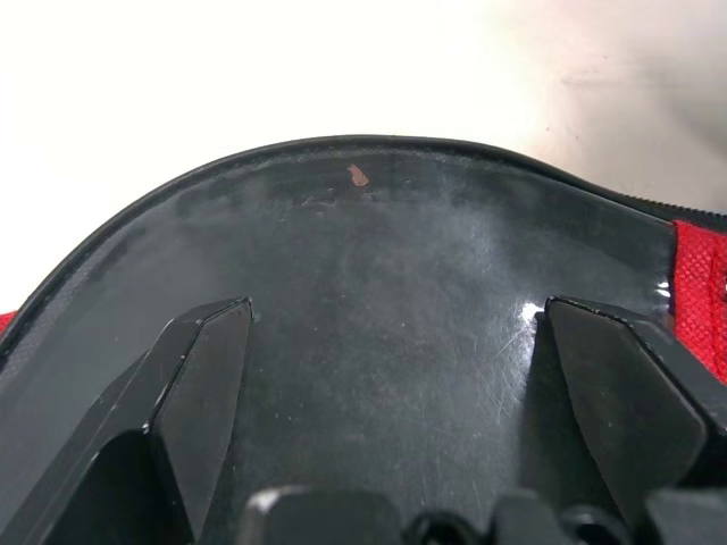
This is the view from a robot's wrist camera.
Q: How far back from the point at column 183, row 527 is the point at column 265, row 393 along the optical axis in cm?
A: 4 centimetres.
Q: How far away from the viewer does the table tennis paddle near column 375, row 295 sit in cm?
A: 11 centimetres.
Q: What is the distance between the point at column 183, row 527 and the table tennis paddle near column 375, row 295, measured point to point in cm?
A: 6 centimetres.
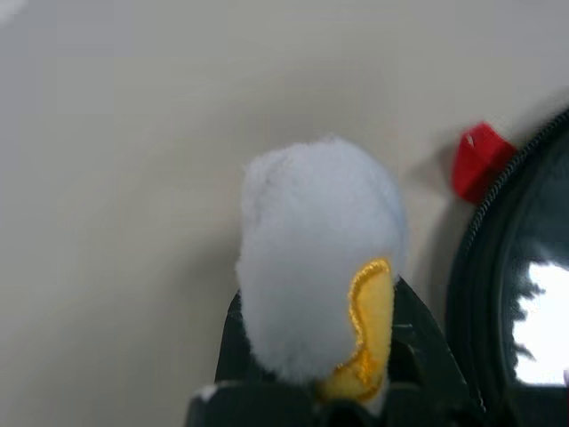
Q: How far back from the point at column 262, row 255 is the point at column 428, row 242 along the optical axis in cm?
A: 7 centimetres.
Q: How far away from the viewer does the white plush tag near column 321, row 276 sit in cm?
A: 6 centimetres.
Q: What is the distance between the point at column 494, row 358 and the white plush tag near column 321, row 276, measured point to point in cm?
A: 8 centimetres.
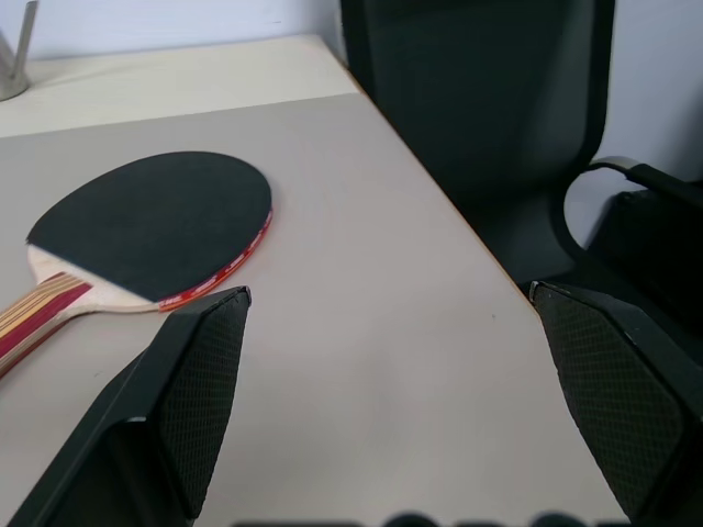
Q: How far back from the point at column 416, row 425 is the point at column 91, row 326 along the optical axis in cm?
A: 6 centimetres.
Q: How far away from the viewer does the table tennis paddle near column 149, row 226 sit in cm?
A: 28 centimetres.
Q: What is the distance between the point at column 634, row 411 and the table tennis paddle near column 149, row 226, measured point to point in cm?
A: 28 centimetres.
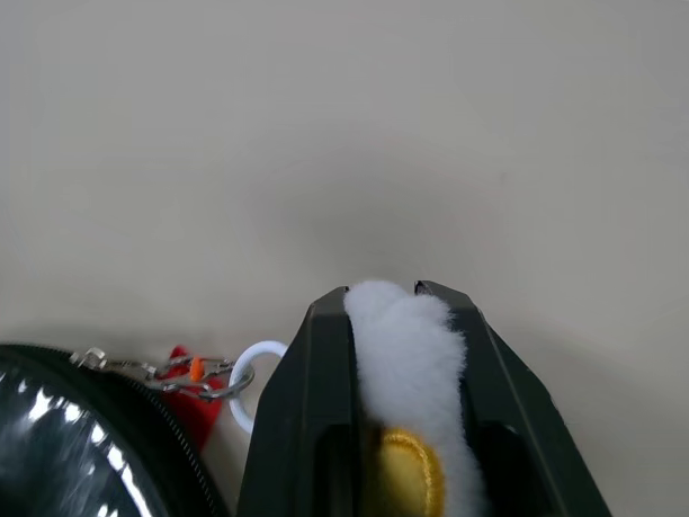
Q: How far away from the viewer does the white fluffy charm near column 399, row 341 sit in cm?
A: 7 centimetres.
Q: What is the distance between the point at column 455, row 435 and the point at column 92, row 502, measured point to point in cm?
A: 13 centimetres.
